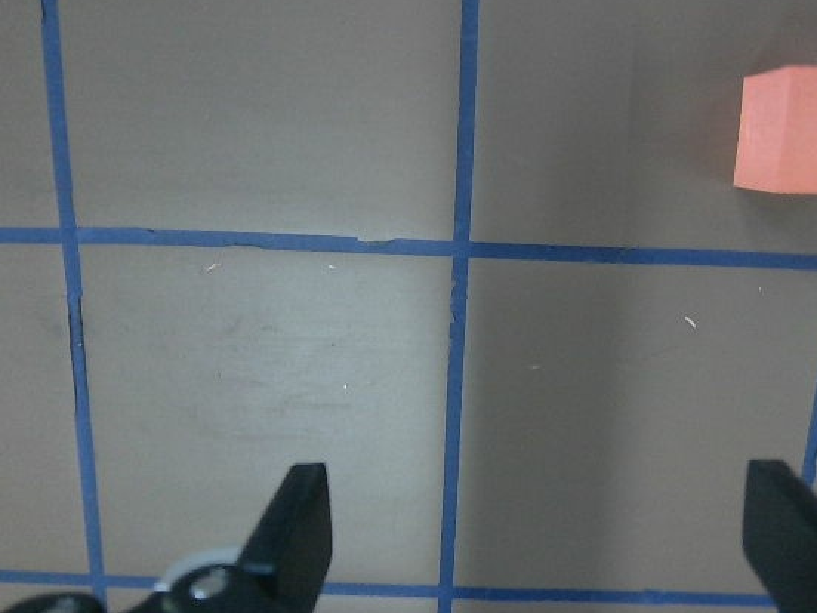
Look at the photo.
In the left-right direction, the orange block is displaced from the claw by 152 millimetres to the right.
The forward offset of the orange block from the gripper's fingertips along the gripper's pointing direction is 222 millimetres.
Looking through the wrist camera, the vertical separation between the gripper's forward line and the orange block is 91 millimetres up.
